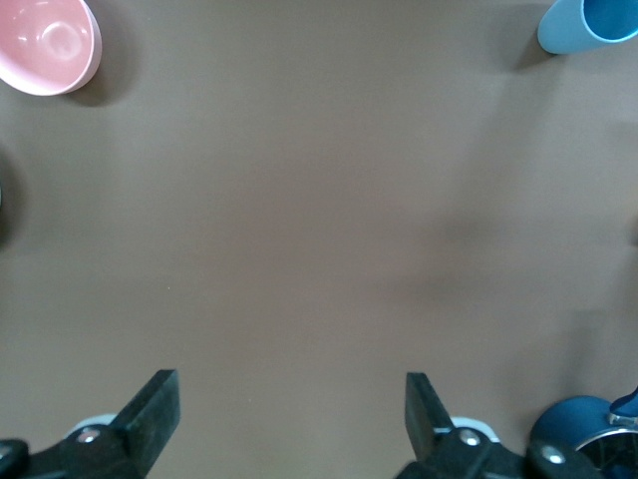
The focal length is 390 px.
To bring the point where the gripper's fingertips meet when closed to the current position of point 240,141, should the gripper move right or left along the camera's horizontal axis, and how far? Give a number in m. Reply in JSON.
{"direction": "left", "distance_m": 0.097}

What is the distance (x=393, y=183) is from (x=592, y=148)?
0.273 m

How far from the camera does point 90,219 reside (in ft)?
1.777

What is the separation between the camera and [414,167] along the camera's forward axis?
523 millimetres

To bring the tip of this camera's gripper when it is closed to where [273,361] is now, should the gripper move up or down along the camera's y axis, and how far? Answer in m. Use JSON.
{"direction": "down", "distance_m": 0.125}

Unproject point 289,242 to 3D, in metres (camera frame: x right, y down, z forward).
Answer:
(-0.045, 0.003, 0.546)

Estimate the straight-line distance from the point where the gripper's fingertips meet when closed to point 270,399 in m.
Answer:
0.488

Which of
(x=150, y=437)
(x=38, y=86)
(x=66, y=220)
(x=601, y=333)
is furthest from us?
(x=601, y=333)

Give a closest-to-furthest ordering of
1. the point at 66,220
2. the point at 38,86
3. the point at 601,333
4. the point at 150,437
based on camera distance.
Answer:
the point at 150,437 → the point at 38,86 → the point at 66,220 → the point at 601,333

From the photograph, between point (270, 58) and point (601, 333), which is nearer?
point (270, 58)

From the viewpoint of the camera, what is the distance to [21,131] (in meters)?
0.514

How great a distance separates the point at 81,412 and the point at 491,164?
28.83 inches

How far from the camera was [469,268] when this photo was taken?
55.7 cm

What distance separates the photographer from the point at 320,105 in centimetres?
50.3

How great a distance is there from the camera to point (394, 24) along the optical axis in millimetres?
483

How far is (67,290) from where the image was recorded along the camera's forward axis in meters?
0.567

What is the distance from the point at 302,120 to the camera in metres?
0.507

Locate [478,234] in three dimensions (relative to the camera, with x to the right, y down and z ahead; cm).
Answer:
(22.1, -1.0, 54.5)

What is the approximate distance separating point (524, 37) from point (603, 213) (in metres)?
0.264

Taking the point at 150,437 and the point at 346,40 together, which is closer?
the point at 150,437

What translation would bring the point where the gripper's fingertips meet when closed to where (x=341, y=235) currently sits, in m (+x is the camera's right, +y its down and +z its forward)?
(0.039, -0.068, 0.380)

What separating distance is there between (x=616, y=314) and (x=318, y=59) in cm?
56.9

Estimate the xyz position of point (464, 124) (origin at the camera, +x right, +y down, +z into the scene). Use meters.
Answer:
(0.189, -0.155, 0.510)

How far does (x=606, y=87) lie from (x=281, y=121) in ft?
1.401

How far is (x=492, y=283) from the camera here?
0.562m

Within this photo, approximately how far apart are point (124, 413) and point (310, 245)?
1.429 ft

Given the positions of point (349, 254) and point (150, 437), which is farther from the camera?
point (349, 254)
